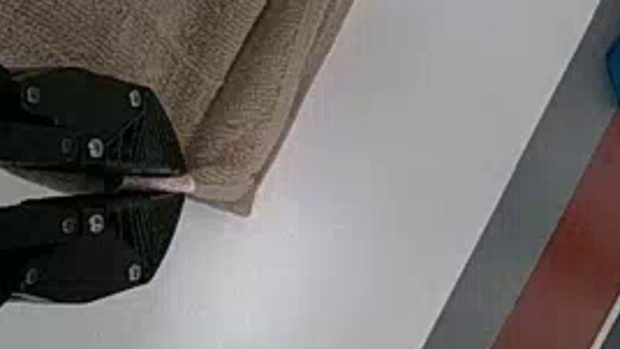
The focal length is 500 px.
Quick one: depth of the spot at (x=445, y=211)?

33.2 cm

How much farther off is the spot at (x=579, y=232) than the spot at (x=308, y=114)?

171.1 cm

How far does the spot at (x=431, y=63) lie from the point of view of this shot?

28.8 cm

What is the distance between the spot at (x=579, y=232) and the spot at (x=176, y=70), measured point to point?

212.9 cm

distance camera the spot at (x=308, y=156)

26.7 cm

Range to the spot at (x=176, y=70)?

20.9 cm

